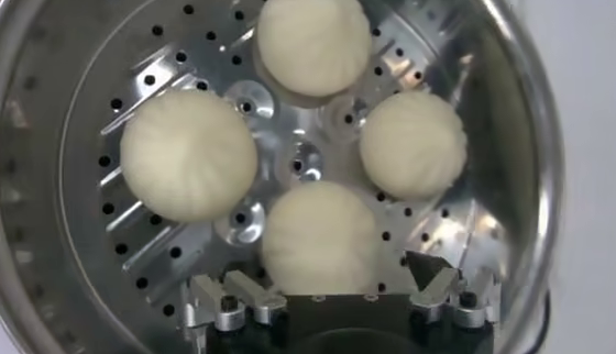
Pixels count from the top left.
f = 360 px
In this image, the depth of the point at (65, 23) is roughly 18.7 cm.
Measured from the camera, the point at (11, 81) is 16.3 cm away.
From the viewpoint of this photo, the point at (218, 42) is 24.4 cm away.
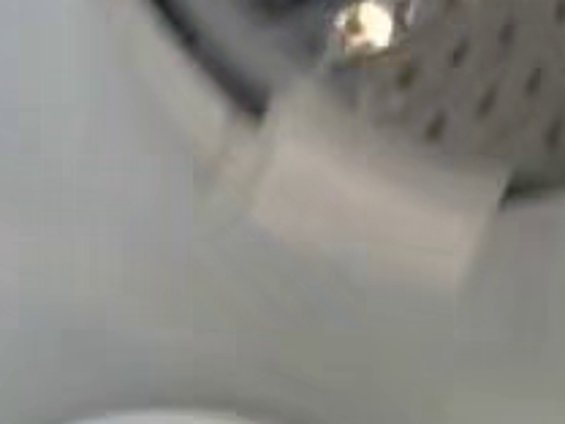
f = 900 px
In this image, the depth of the point at (39, 188) is roughly 46.8 cm.
Measured from the camera, the point at (536, 101) is 37.3 cm away.
From the viewpoint of this photo, the point at (400, 216) is 30.3 cm away.
